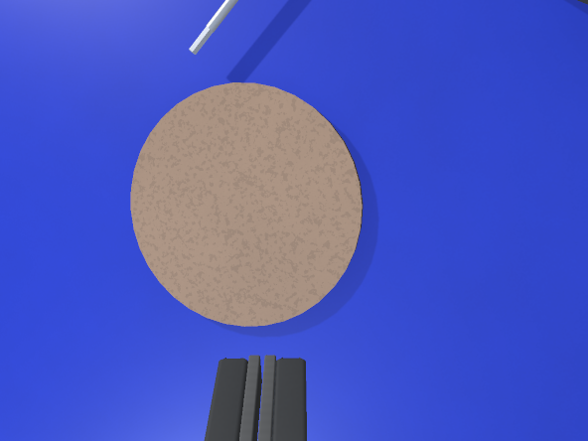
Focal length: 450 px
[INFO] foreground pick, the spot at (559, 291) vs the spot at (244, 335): The spot at (559, 291).
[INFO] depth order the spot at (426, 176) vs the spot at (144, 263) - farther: The spot at (144, 263).
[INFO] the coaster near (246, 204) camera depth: 16 centimeters.
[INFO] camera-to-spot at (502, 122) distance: 14 centimeters.
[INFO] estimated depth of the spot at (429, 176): 15 centimeters.
